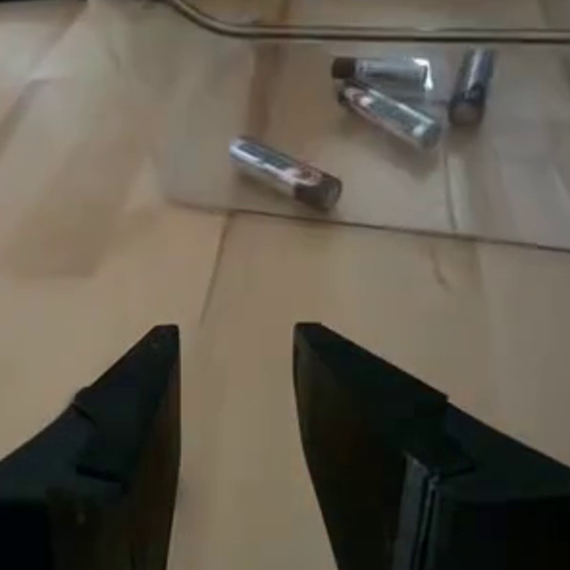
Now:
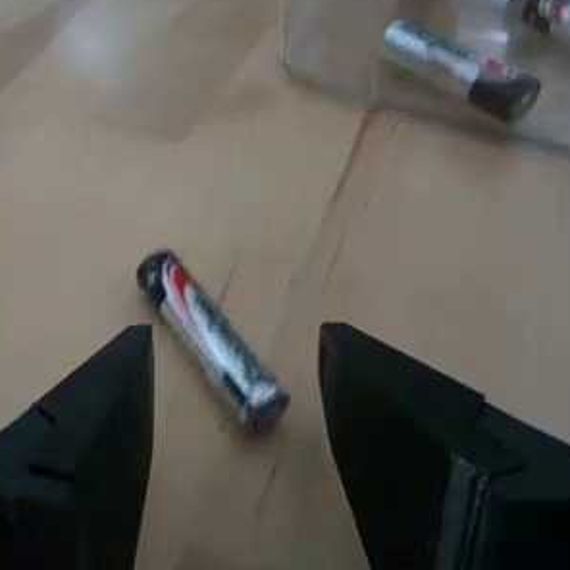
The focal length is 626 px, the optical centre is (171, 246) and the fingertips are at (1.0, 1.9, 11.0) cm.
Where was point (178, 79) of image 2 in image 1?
[83, 216]
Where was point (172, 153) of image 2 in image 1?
[85, 287]
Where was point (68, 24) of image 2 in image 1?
out of view
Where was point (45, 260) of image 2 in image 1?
[7, 406]
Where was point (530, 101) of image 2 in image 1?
[337, 192]
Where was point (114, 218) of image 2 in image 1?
[50, 356]
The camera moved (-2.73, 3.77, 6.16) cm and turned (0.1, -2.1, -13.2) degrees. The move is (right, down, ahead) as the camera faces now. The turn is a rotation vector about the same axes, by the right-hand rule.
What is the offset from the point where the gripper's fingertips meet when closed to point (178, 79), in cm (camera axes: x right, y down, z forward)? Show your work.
Same point in image 1: (83, 216)
Lens distortion: small
Corrected for the turn = (83, 216) rotated by (-0.1, 2.1, 13.2) degrees = (115, 201)
Shift in y = 201 - 79 = 122 px
Pixels from centre = 201 - 246 = -45 px
Depth = (focal length * move down - pixels from centre * move ahead) / shift = (626 * 3.77 - (-45) * 6.16) / 122 = (2360.02 - (-277.2)) / 122 = 2637.22 / 122 = 21.6 cm
Right of the camera = (x - centre x) * depth / focal length = (178 - 171) * 21.6 / 626 = 0.2 cm
Down from the camera = (y - centre y) * depth / focal length = (79 - 246) * 21.6 / 626 = -5.8 cm
From the fingertips = (right, down, depth) - fingertips = (0.2, -5.8, 21.6) - (1.0, 1.9, 11.0) = (-0.8, -7.7, 10.6) cm
Would closing now pinch that exact spot? no
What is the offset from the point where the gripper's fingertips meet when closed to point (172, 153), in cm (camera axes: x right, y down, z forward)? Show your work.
Same point in image 1: (85, 287)
Lens distortion: small
Corrected for the turn = (85, 287) rotated by (-0.1, 2.1, 13.2) degrees = (101, 270)
Shift in y = 270 - 153 = 117 px
Pixels from centre = 270 - 246 = 24 px
Depth = (focal length * move down - pixels from centre * move ahead) / shift = (626 * 3.77 - 24 * 6.16) / 117 = (2360.02 - 147.84) / 117 = 2212.18 / 117 = 18.9 cm
Right of the camera = (x - centre x) * depth / focal length = (172 - 171) * 18.9 / 626 = 0.0 cm
Down from the camera = (y - centre y) * depth / focal length = (153 - 246) * 18.9 / 626 = -2.8 cm
From the fingertips = (right, down, depth) - fingertips = (0.0, -2.8, 18.9) - (1.0, 1.9, 11.0) = (-1.0, -4.7, 7.9) cm
Would closing now pinch that exact spot? no
